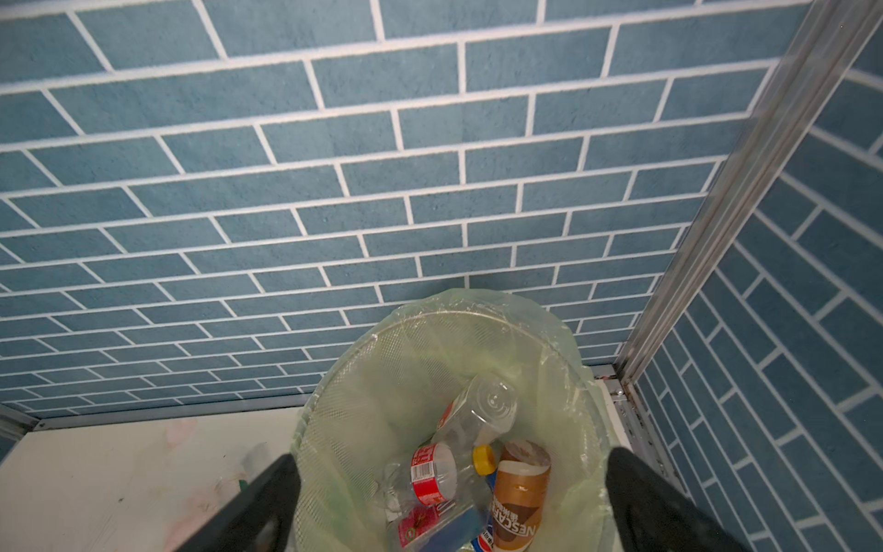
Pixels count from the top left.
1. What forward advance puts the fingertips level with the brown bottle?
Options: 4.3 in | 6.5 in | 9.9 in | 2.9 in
6.5 in
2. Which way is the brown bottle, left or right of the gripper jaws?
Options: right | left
right
